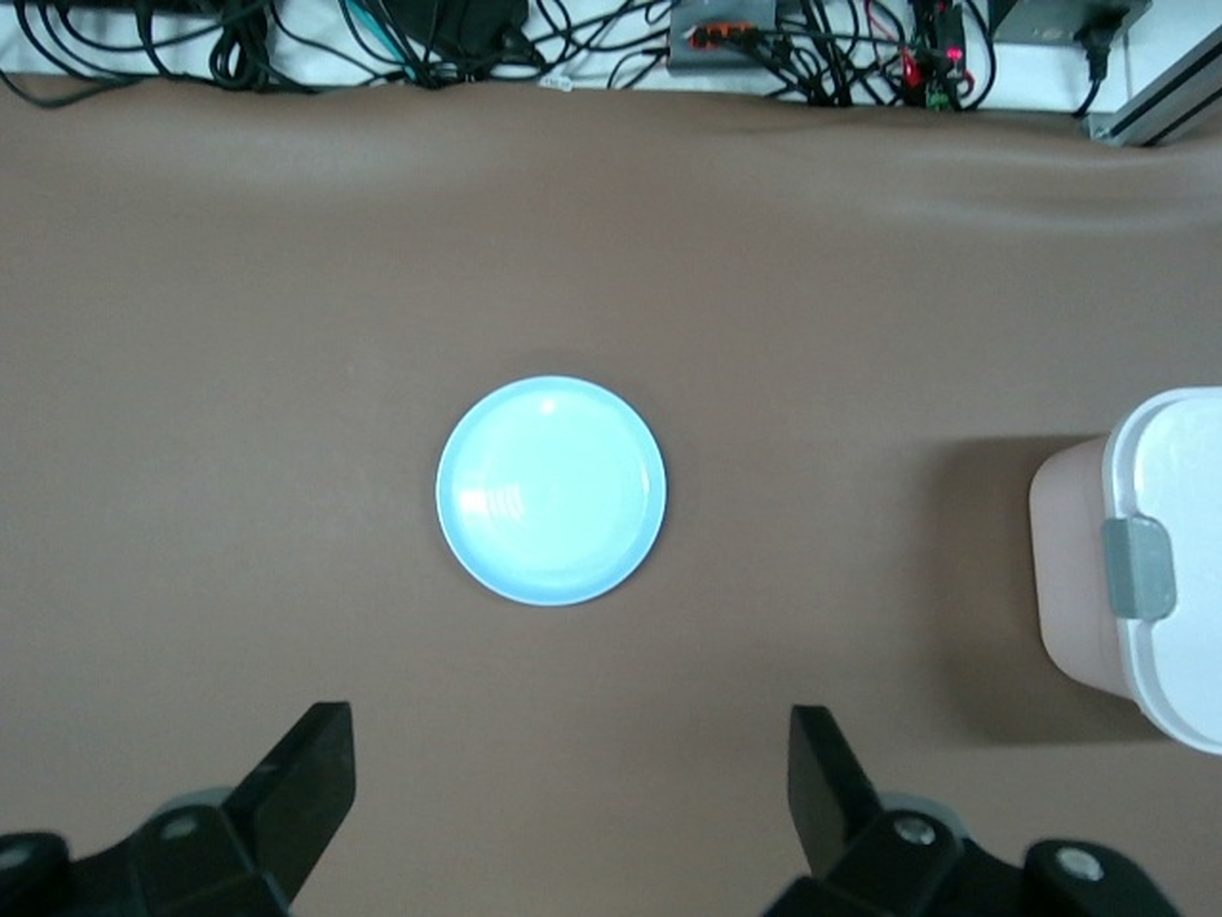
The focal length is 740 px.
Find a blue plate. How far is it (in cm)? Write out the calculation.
Position in the image: (548, 476)
Opposite edges: (438, 490), (665, 490)
Span in pixels = 665 - 438 = 227 px
True span ≈ 18.4 cm
Depth = focal length * true span / span in pixels = 740 * 18.4 / 227 = 60.0 cm
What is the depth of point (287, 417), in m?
0.618
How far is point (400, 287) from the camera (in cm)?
63.6
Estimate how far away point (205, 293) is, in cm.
62.9
